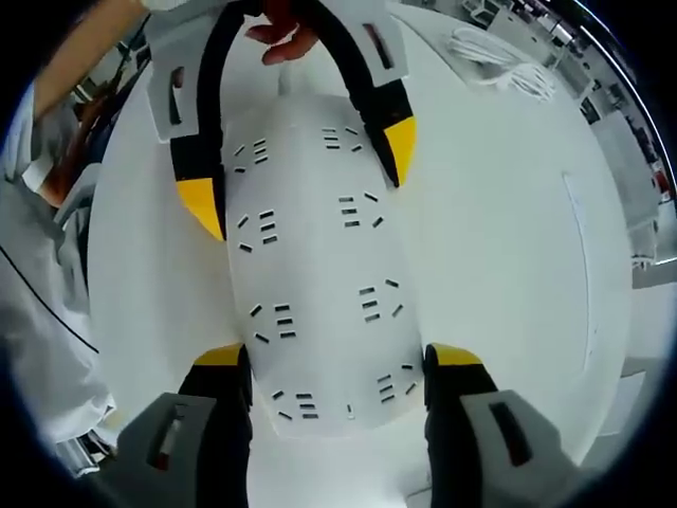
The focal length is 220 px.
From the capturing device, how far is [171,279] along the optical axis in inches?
4.83

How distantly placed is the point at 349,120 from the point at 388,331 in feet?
0.399

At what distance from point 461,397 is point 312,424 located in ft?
0.249

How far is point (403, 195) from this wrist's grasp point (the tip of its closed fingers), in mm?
100

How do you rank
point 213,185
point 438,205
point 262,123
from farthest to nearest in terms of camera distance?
1. point 438,205
2. point 262,123
3. point 213,185

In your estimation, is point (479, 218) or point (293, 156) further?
point (479, 218)

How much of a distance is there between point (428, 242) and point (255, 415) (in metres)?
0.163

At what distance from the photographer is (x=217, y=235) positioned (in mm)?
118

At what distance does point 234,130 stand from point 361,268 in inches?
4.69

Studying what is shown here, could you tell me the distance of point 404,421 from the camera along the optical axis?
4.60 inches

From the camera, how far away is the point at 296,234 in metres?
0.105

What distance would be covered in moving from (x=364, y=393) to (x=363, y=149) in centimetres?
13.1

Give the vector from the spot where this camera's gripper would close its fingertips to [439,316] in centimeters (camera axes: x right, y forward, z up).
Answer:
(5.5, 0.3, 1.4)

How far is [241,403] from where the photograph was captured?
0.210 feet

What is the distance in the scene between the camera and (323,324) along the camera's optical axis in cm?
9.8

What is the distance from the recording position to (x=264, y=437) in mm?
109

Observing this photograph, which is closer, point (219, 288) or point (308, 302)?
point (308, 302)

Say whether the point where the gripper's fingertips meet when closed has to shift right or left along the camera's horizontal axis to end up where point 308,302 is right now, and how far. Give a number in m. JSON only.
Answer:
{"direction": "left", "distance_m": 0.024}

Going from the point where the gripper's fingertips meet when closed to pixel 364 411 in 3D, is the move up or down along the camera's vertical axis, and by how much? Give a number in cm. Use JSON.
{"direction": "down", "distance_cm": 2.4}

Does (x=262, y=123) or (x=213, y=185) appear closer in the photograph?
(x=213, y=185)

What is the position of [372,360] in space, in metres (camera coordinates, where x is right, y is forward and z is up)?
(0.017, 0.098, -0.052)

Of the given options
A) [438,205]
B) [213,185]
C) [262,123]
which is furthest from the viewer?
[438,205]

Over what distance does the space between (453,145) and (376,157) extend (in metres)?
0.086

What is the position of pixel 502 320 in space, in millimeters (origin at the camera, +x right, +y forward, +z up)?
(128, 132, -52)

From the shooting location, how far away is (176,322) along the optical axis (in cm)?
11.8

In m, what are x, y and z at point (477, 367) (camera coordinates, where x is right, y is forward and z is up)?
(0.058, 0.070, -0.048)

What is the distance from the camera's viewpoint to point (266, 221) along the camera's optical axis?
0.107m
